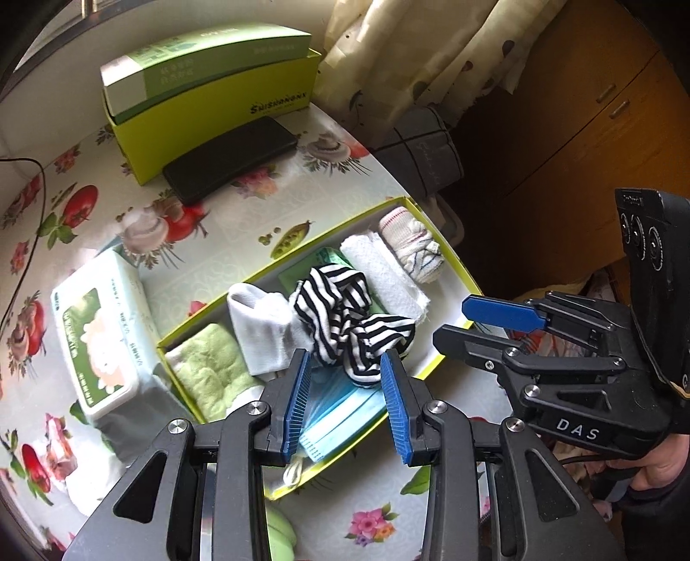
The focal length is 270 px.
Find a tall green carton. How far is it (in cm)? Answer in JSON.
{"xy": [207, 95], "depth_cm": 20.2}
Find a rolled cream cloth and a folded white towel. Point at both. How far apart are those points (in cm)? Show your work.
Rolled cream cloth: pixel (412, 242), depth ~ 24.8 cm
Folded white towel: pixel (384, 272), depth ~ 23.8 cm
Offset in the image plane ~ 4.3 cm
Depth offset = 24.8 - 23.8 = 1.0 cm
Total distance = sqrt(offset in the image plane**2 + depth offset**2) = sqrt(4.3**2 + 1.0**2) = 4.4 cm
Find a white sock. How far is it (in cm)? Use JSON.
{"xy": [259, 328], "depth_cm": 16.8}
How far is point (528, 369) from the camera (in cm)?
9.2
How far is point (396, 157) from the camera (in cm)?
55.6
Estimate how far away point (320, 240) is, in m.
0.23
